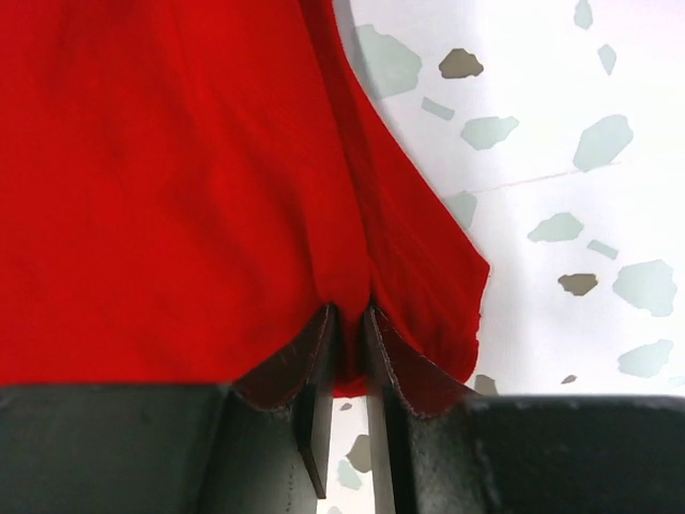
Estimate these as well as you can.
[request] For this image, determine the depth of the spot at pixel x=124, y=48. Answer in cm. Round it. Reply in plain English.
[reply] The depth is 13 cm.
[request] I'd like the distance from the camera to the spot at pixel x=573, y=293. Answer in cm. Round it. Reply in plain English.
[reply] Depth: 15 cm.
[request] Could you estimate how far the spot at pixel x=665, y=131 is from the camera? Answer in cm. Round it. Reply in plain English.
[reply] Around 12 cm.
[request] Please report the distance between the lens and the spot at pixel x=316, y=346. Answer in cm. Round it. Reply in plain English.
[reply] Approximately 10 cm.
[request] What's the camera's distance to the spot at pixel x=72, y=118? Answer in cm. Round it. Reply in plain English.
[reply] 14 cm or so.
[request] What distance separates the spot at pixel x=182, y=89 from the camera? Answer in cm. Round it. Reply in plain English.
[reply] 13 cm.
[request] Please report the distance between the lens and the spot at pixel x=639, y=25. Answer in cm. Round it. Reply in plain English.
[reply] Approximately 12 cm.
